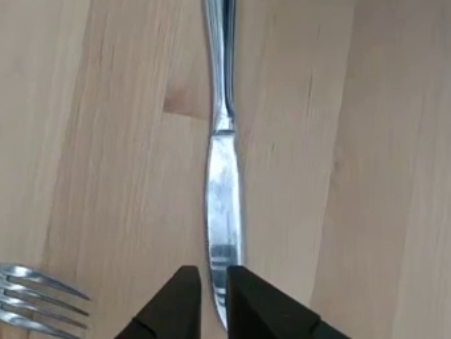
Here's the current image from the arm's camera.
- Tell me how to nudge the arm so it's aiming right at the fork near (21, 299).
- left by 8.5 cm / down by 5.6 cm
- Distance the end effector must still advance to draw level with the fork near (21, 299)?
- 8.8 cm
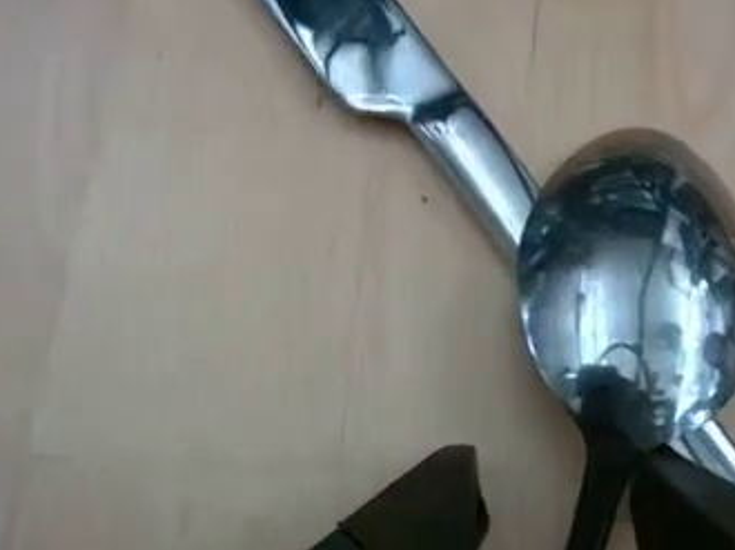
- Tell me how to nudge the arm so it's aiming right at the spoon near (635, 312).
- right by 1.3 cm / up by 2.8 cm
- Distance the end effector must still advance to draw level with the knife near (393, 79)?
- 2.1 cm
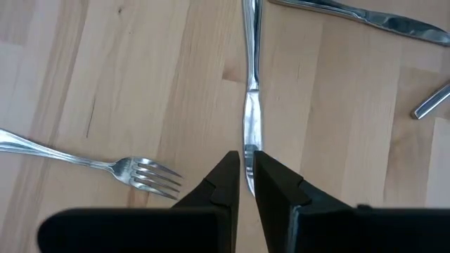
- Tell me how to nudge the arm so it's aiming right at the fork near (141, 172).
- left by 8.7 cm / down by 6.0 cm
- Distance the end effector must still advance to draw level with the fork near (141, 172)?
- 8.8 cm
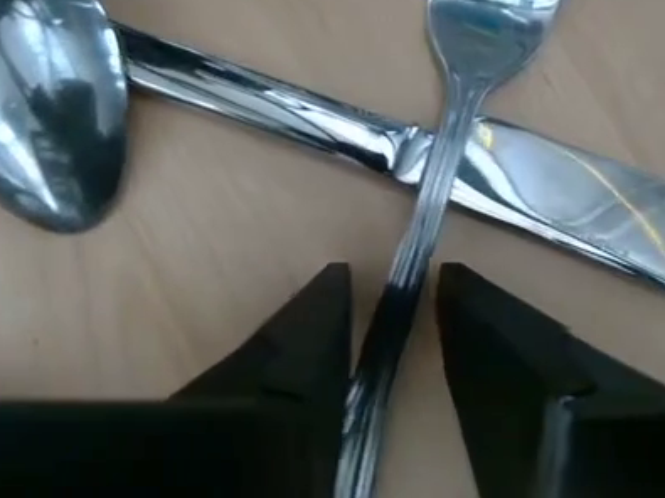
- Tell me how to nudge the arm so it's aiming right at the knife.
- right by 2.1 cm / up by 2.1 cm
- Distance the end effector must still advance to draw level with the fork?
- 0.6 cm
